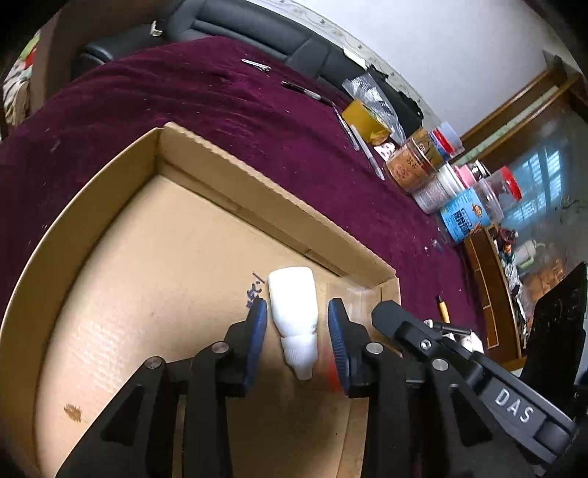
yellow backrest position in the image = No yellow backrest in this image
point (327, 371) or the shallow cardboard box at (110, 206) in front = shallow cardboard box at (110, 206)
distance from camera to the small white squeeze bottle (centimetres) = 11.3
